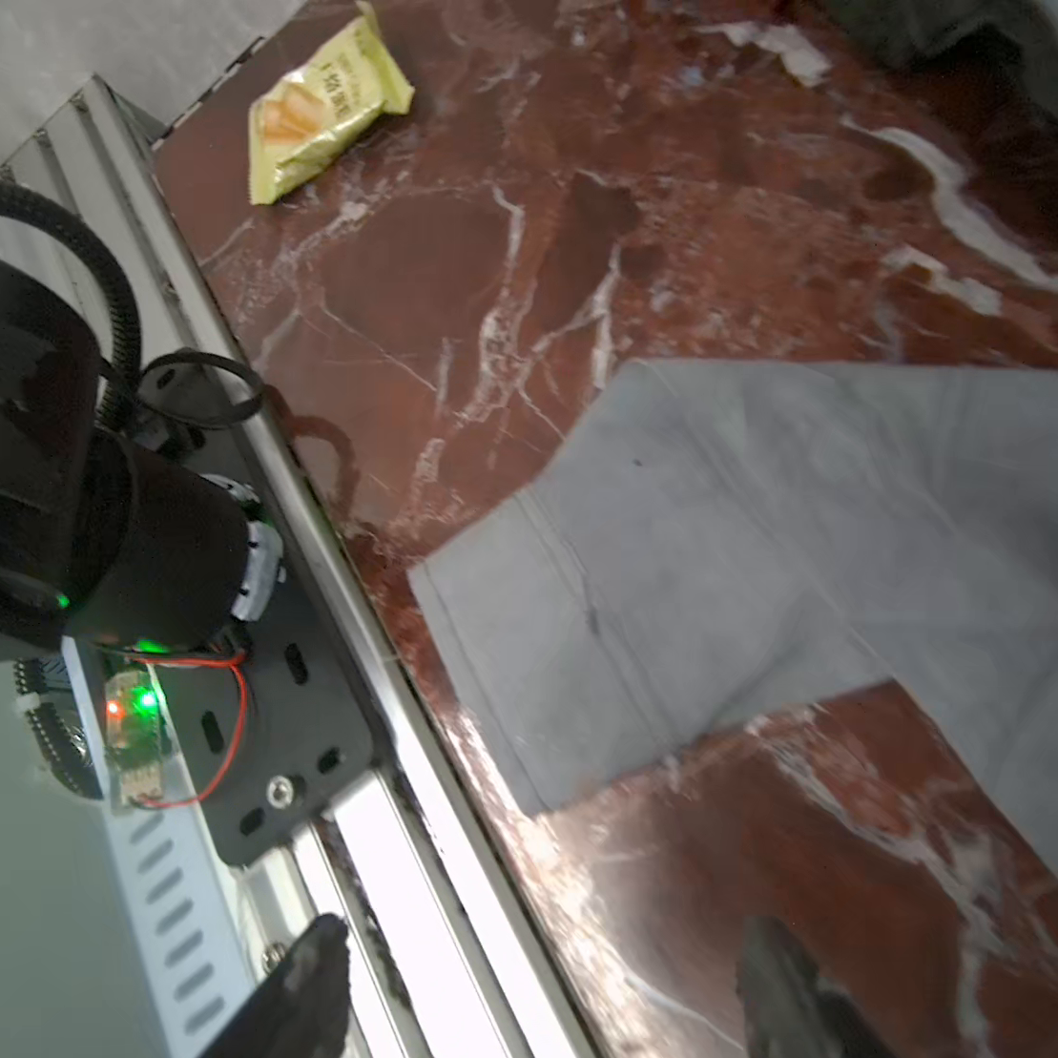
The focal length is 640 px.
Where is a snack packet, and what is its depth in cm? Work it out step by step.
Pixel: (327, 97)
Edge pixels: (250, 151), (388, 53)
Apparent span = sqrt((388 - 250)**2 + (151 - 53)**2) = 169 px
True span ~ 7.6 cm
Distance = focal length * true span / apparent span = 640 * 7.6 / 169 = 28.8 cm
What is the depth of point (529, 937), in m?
0.196
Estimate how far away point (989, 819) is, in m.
0.165
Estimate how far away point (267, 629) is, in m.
0.234
